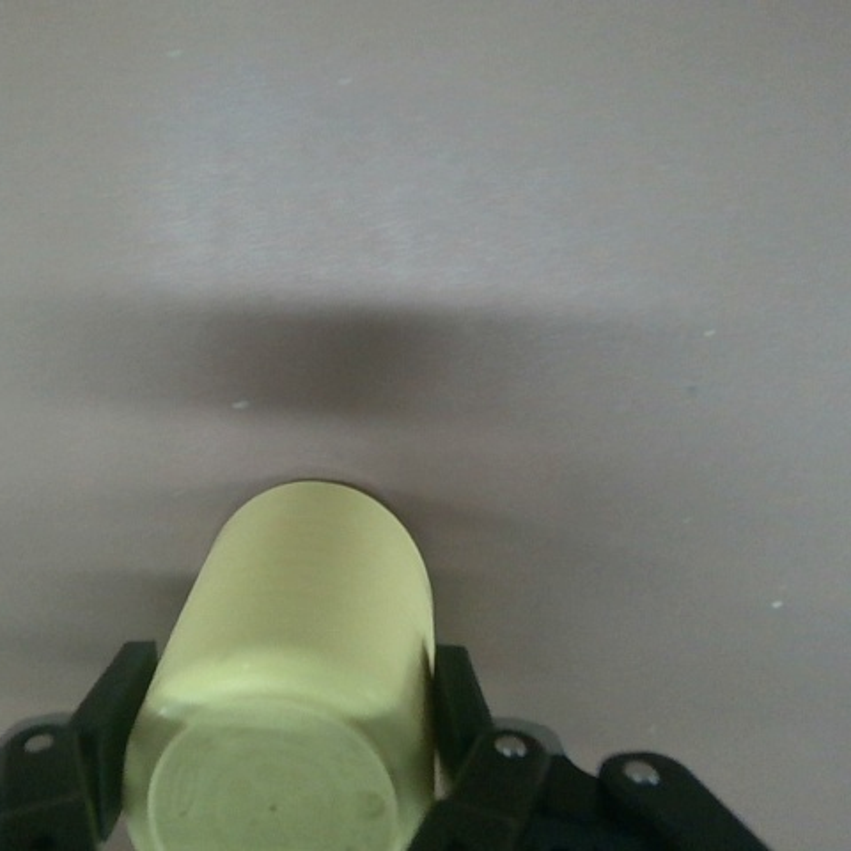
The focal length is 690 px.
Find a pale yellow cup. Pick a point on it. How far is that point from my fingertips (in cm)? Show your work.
Where the fingertips would meet: pixel (299, 678), depth: about 16.4 cm
Pale yellow cup: pixel (282, 731), depth: about 11.3 cm
Ahead = object depth - fingertip depth = 11.3 - 16.4 = -5.1 cm
Right of the fingertips: about 0.1 cm
Down from the fingertips: about -1.0 cm
Distance = sqrt(ahead^2 + right^2 + down^2) = sqrt((-5.1)^2 + 0.1^2 + (-1.0)^2) = 5.2 cm
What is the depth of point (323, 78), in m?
0.18
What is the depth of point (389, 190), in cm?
18.6
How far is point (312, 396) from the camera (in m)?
0.20
